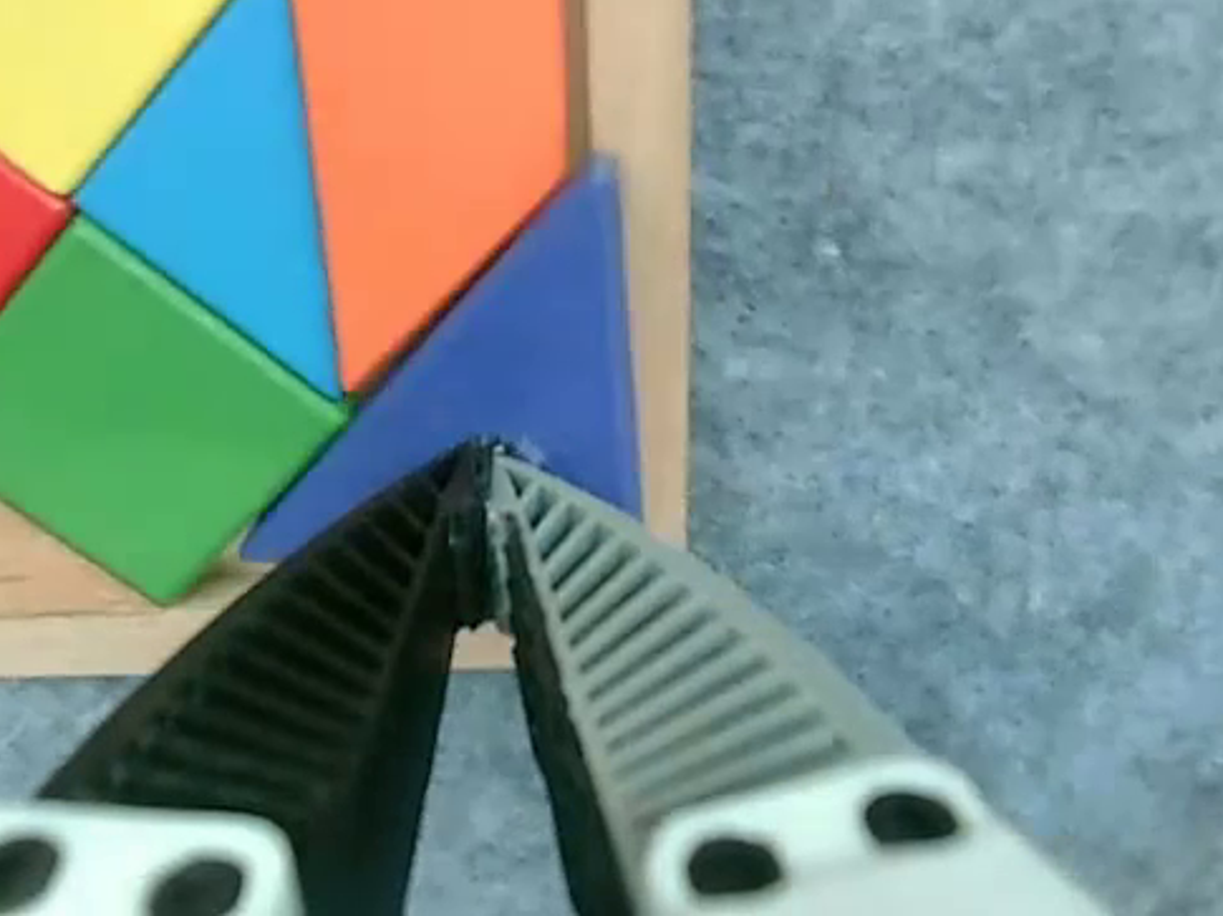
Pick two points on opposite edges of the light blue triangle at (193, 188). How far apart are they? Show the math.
Actual size ≈ 2.3 cm
Opposite edges: (80, 204), (312, 173)
Size in pixels = sqrt((312 - 80)^2 + (204 - 173)^2) = 234 px
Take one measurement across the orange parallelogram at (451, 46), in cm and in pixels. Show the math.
Actual size ≈ 2.6 cm
Opposite edges: (299, 51), (569, 43)
Size in pixels = sqrt((569 - 299)^2 + (51 - 43)^2) = 270 px
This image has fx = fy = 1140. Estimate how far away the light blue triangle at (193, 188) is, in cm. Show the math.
Distance = focal length * actual size / size in pixels = 1140 * 2.3 / 234 = 11.2 cm
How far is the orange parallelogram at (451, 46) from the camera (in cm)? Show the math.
Distance = focal length * actual size / size in pixels = 1140 * 2.6 / 270 = 11.0 cm
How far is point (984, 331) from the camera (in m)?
0.128
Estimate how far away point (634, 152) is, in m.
0.113
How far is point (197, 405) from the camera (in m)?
0.124
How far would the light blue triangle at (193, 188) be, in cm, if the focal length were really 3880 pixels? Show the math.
Distance = focal length * actual size / size in pixels = 3880 * 2.3 / 234 = 38.1 cm
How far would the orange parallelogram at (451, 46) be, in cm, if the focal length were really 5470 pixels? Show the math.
Distance = focal length * actual size / size in pixels = 5470 * 2.6 / 270 = 52.7 cm
